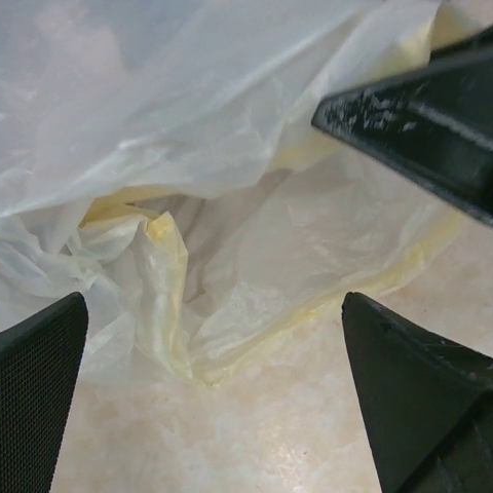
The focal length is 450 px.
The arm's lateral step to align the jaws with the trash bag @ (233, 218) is 2 cm right.
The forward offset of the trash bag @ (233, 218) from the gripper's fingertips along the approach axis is 21 cm.
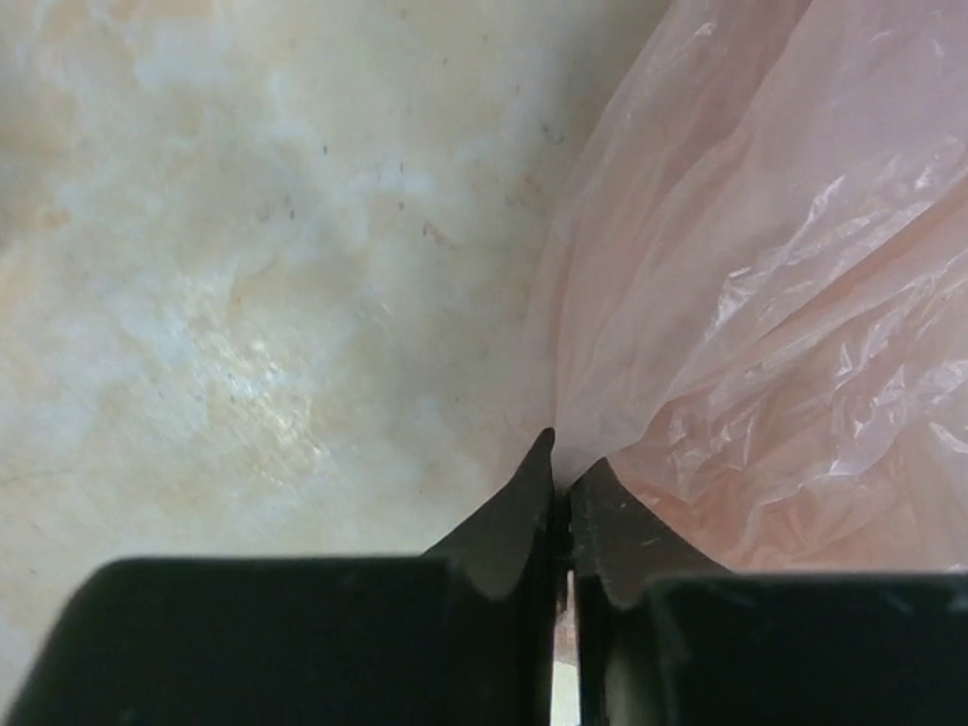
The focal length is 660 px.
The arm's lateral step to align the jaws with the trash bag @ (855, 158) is 7 cm right.
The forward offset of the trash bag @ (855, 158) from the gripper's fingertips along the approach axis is 6 cm.
